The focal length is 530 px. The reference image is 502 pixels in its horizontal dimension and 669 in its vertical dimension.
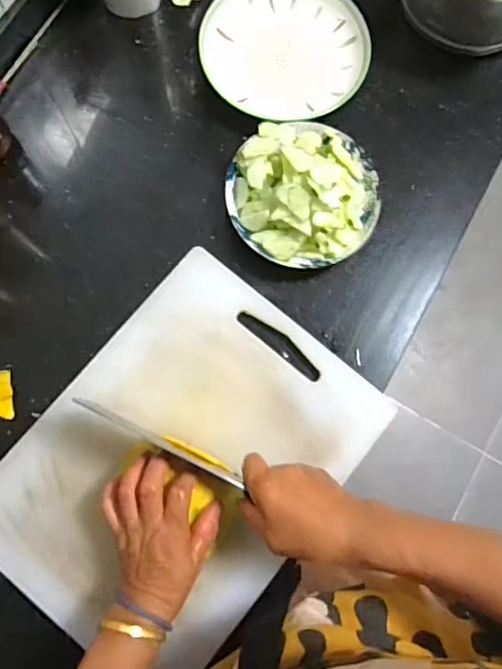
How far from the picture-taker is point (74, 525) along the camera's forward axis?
0.54m

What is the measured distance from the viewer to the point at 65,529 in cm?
53.7

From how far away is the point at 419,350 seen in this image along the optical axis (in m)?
1.34

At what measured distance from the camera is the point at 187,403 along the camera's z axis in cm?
56.5

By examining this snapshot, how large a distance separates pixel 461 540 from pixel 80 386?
38.0cm

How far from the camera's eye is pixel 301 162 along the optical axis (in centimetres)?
55.7

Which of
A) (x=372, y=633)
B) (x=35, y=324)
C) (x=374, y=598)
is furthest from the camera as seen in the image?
(x=35, y=324)

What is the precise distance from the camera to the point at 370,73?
2.089 feet

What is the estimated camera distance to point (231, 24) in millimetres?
637

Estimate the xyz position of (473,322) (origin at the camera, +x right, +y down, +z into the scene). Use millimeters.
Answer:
(575, -31, 1364)

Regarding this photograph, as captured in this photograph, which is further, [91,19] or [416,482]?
[416,482]

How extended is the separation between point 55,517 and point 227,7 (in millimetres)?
616

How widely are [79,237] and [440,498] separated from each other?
1.06 meters

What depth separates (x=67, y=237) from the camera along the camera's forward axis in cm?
60.7

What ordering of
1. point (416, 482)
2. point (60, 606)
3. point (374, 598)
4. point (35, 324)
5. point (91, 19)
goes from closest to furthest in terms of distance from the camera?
point (374, 598), point (60, 606), point (35, 324), point (91, 19), point (416, 482)

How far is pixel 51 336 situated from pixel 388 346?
14.96 inches

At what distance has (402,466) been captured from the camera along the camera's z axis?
1.26 metres

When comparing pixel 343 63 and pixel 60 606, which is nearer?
pixel 60 606

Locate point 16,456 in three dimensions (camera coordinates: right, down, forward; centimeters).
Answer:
(-24.1, 12.6, 54.9)

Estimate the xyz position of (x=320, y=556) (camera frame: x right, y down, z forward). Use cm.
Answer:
(5.3, 16.9, 40.7)

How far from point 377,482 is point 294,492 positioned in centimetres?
89.9

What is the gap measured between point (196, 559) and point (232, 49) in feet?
1.87

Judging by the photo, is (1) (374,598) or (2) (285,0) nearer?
(1) (374,598)
